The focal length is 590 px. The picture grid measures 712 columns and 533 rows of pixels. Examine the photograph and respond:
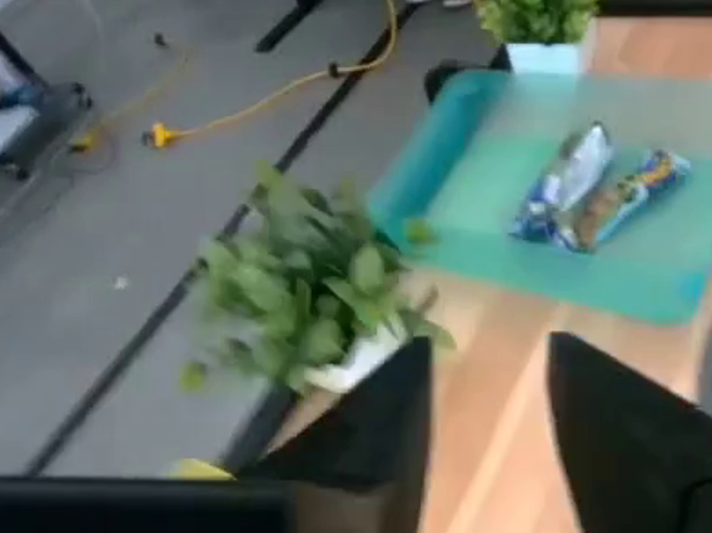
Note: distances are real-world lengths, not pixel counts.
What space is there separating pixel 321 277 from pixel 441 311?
14.2cm

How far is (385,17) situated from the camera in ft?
8.895

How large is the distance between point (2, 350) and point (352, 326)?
213.6cm

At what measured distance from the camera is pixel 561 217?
0.438 m

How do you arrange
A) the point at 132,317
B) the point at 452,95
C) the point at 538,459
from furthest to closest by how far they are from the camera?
the point at 132,317 → the point at 452,95 → the point at 538,459

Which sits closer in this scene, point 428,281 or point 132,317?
point 428,281

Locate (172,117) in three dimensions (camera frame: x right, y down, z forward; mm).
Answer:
(-837, -689, 2807)

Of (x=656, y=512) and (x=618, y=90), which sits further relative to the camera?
(x=618, y=90)

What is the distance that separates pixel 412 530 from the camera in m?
0.086

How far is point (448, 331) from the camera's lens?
0.449 metres

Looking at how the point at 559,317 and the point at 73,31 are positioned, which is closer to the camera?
the point at 559,317

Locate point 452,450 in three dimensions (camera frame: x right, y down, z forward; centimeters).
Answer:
(6.5, 12.3, 38.9)

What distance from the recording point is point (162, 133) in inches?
106.18

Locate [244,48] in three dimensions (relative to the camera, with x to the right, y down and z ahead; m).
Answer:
(-0.547, -1.096, 3.009)

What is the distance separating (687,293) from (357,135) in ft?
6.238

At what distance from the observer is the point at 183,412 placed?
163.7cm

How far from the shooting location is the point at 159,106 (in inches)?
115.09

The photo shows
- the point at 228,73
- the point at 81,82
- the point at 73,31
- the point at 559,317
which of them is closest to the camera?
the point at 559,317

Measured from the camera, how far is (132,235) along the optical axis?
7.489 ft

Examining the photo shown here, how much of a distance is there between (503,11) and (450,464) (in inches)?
15.35

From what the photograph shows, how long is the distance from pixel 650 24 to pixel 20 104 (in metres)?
3.205

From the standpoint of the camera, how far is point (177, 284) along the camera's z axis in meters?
1.997

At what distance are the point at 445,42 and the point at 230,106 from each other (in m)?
0.987
